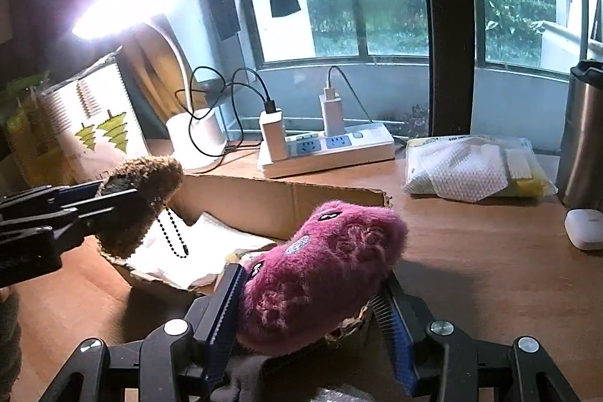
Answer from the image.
What's the straight distance from the pink plush toy seen at (318, 272) over to the brown plush seen at (135, 203) in centimetres? Number only.
11.9
The pink plush toy width in centimetres? Number only.
3.5
Of the brown plush and the pink plush toy, which is a longer way from the camera?
brown plush
